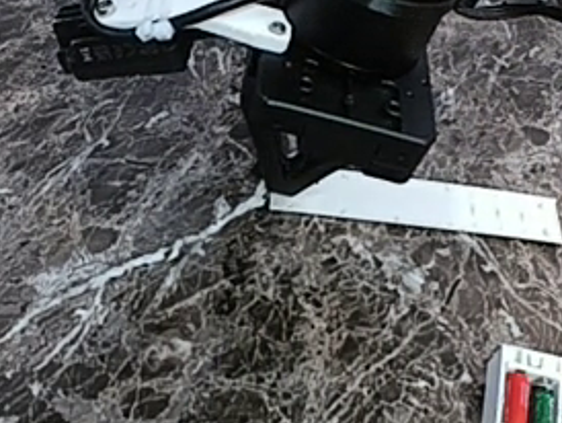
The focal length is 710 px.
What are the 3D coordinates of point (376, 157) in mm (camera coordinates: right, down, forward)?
(34, -20, 250)

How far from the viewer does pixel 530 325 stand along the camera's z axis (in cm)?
30.9

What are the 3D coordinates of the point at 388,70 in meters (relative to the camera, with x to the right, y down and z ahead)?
(0.039, -0.051, 0.249)

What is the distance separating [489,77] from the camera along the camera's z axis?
41.4cm

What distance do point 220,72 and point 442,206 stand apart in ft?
0.472

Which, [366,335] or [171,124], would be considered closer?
[366,335]

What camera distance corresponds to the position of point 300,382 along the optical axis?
28.3 centimetres

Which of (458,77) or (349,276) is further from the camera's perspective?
(458,77)

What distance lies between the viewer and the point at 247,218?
0.332 metres

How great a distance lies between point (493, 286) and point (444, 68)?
15.2 centimetres

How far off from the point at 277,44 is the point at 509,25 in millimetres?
268

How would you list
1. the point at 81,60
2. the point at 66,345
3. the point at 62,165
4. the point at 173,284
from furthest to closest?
the point at 62,165 > the point at 173,284 > the point at 66,345 > the point at 81,60

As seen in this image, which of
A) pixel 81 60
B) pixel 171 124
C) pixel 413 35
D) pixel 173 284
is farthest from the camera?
pixel 171 124

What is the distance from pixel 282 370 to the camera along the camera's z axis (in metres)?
0.286

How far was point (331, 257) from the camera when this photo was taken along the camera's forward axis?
12.69 inches

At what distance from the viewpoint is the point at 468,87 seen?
0.406 metres

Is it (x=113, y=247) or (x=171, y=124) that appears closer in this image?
(x=113, y=247)

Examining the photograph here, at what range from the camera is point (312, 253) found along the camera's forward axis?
12.70 inches

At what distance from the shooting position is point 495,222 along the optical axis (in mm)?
343

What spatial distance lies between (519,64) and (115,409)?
12.62 inches

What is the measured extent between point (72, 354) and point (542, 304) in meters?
0.215

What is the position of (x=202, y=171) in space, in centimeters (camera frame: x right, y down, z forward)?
(-3.9, -2.0, 34.7)

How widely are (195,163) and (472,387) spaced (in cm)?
17.1
